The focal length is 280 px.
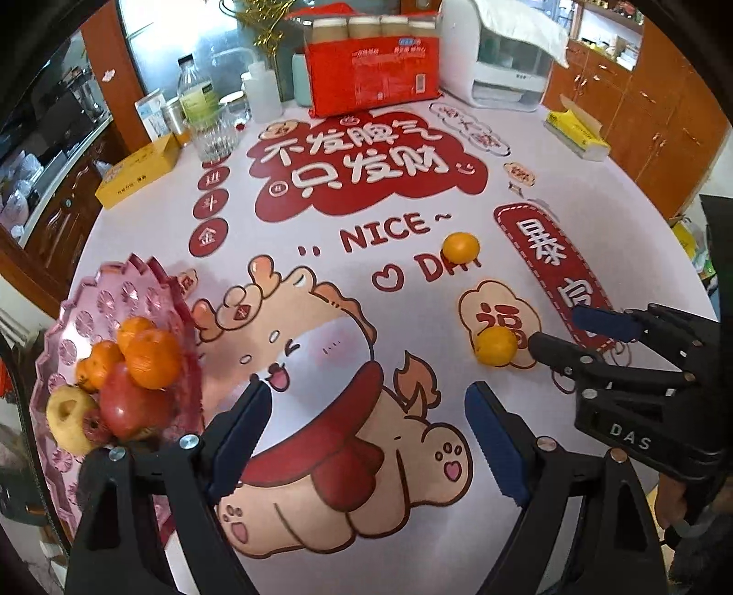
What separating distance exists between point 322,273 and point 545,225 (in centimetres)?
27.8

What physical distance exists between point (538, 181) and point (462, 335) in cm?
29.9

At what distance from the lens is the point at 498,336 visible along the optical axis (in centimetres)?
19.8

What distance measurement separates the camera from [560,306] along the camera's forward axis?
23.8cm

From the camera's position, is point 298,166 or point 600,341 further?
point 298,166

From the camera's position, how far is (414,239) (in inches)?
10.92

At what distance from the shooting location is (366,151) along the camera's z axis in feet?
1.177

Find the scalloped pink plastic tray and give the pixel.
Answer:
[87,316]

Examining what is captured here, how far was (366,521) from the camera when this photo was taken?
162 mm

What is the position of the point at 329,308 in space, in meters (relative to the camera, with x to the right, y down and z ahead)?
(-0.031, -0.002, 0.242)

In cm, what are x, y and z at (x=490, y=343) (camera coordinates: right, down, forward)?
(9.5, 2.5, 19.8)

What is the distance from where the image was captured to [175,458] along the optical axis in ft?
0.199

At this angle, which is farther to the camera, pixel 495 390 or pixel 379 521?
pixel 495 390

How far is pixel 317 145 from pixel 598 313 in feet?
1.355

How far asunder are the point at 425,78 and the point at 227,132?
393 millimetres

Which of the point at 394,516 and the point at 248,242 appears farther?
the point at 248,242

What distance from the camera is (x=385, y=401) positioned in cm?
20.5

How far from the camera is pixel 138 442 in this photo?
0.154m
